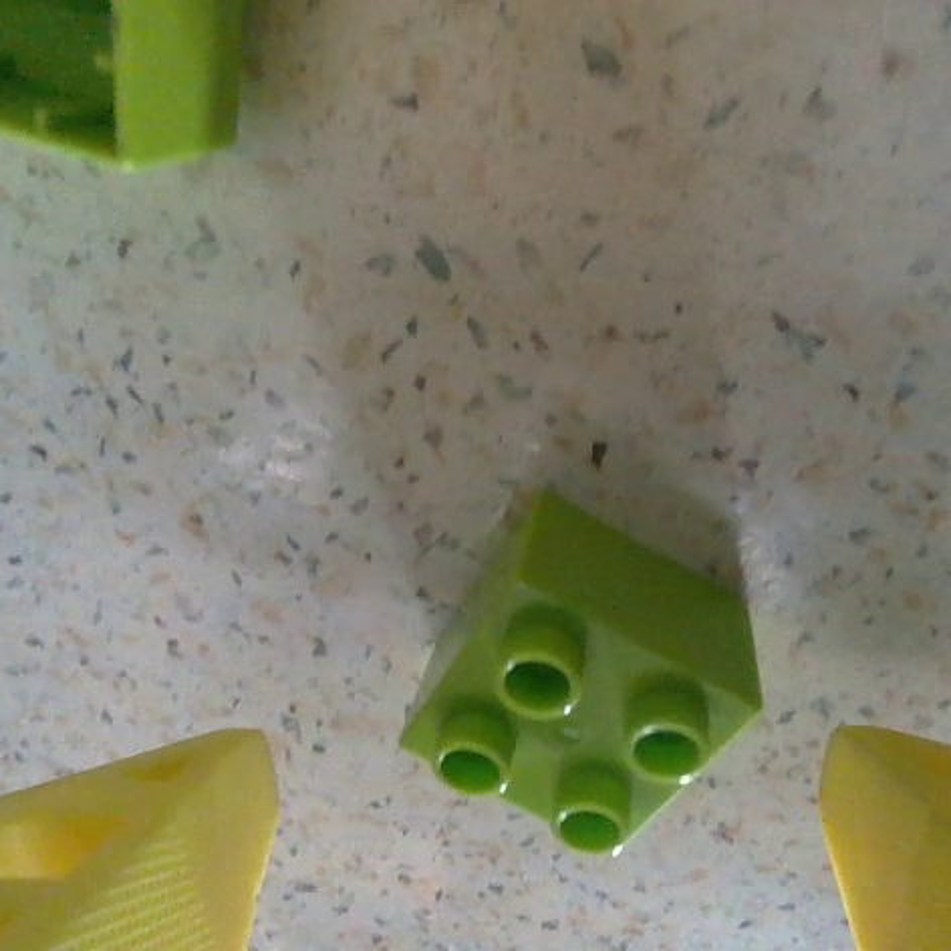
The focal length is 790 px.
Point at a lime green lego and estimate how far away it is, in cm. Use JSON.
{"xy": [593, 677], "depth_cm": 8.6}
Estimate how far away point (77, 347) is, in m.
0.099
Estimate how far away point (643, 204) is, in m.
0.081
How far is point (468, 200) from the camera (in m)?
0.083
